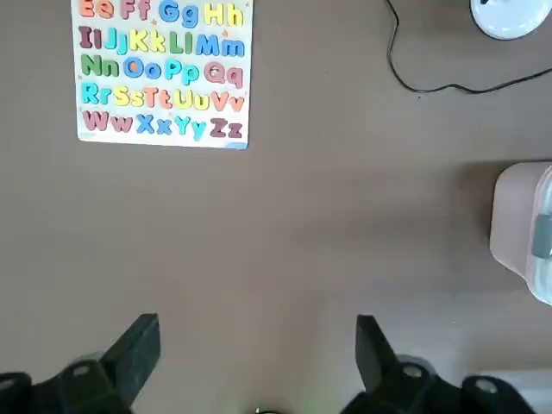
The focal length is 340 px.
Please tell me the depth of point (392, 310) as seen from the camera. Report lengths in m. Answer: 0.672
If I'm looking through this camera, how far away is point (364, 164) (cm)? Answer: 61.4
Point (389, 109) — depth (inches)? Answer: 23.5
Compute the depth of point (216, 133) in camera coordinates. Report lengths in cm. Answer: 59.5
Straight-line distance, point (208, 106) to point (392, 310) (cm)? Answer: 52.8
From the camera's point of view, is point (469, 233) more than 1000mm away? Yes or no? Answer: No
